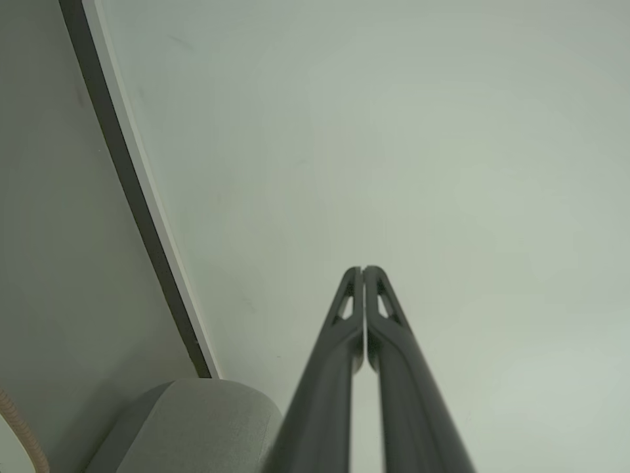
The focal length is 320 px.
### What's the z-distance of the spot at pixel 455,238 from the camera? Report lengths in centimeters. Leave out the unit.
65.4

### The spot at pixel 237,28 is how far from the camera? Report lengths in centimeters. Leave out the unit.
53.5

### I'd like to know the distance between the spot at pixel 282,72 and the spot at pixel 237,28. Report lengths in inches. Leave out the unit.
3.6

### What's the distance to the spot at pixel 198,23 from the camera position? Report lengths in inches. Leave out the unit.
21.3

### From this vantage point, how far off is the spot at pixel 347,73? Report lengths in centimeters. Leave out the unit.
54.0

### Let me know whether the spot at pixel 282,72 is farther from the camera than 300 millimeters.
Yep

